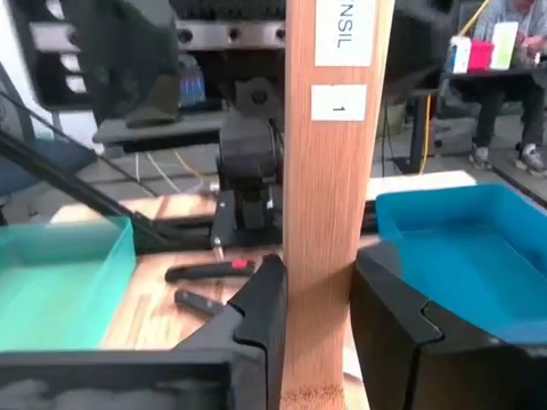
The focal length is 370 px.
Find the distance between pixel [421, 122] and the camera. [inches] 89.7 inches
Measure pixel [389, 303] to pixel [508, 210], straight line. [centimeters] 52.2 centimeters
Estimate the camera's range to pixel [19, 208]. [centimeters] 190.4 centimeters
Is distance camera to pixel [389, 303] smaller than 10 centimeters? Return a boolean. True
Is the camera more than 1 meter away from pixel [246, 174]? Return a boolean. False
